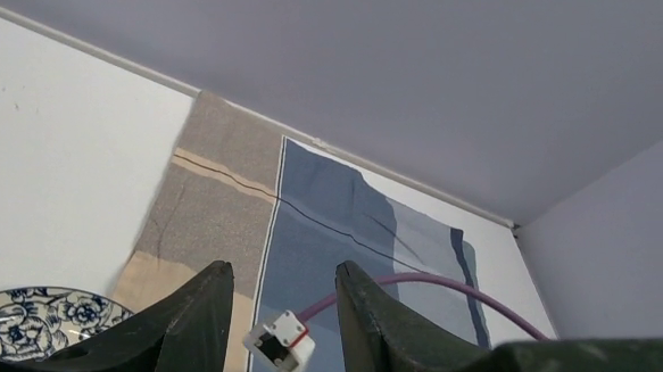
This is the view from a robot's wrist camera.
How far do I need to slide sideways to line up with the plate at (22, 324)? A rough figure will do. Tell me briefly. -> For the plate: 0.22 metres to the left.
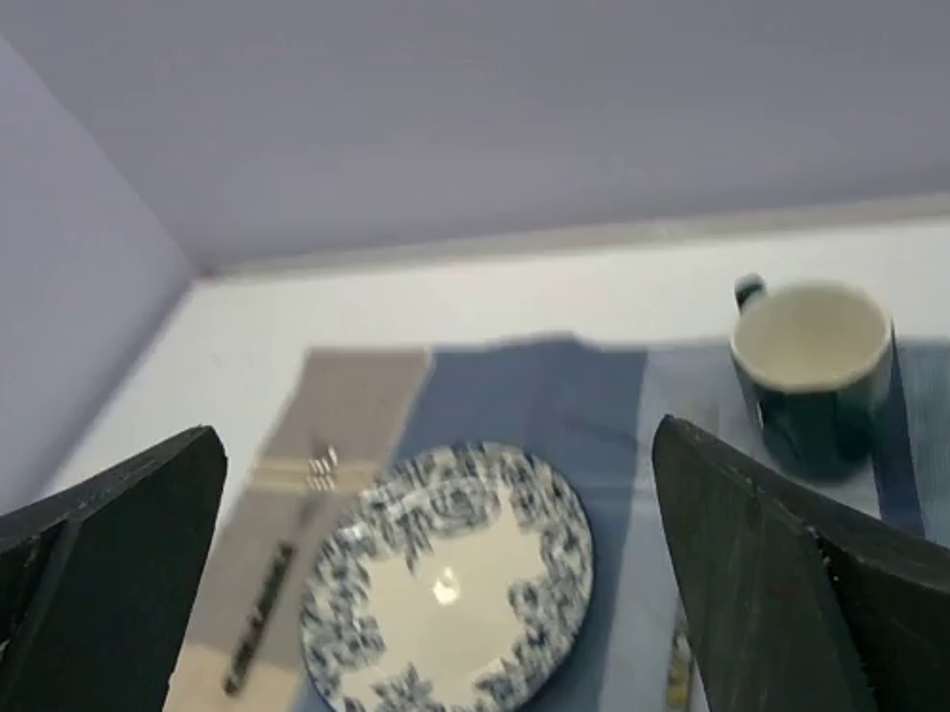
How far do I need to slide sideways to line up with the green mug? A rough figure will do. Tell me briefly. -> For the green mug: 0.21 metres to the right.
